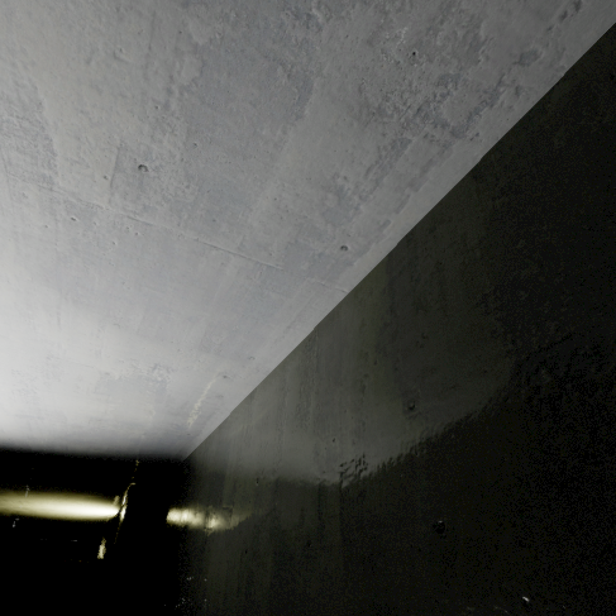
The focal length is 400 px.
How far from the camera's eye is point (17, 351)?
11.4 feet

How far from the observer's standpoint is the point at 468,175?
1.79 m

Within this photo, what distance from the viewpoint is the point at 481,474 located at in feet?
4.09

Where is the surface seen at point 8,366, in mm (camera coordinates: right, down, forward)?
(-2649, 531, 3714)

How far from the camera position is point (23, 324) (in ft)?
10.2

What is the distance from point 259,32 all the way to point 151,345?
2.48 metres

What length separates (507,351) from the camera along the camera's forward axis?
1.30 meters

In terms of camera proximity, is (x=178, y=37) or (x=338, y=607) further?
(x=338, y=607)

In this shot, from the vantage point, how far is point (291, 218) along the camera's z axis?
2110 mm

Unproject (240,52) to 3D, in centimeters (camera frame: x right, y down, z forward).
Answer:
(-23, -88, 150)

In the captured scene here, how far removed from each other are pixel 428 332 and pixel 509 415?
56 centimetres

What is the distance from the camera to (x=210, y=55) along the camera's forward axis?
4.97ft

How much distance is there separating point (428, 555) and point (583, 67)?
5.76 feet

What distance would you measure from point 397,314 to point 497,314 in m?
0.63

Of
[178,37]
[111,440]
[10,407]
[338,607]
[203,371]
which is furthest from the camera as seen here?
[111,440]

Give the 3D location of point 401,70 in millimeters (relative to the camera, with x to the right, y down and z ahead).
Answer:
(340, -846, 1509)

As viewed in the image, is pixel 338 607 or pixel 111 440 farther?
pixel 111 440

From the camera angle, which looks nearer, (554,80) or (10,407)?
(554,80)

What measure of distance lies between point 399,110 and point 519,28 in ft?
1.48

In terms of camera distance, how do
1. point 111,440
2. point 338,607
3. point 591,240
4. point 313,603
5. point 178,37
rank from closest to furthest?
1. point 591,240
2. point 178,37
3. point 338,607
4. point 313,603
5. point 111,440

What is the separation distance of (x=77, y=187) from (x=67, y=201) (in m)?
0.13

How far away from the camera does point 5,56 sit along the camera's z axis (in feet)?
5.14

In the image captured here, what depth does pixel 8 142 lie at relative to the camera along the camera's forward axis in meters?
1.85
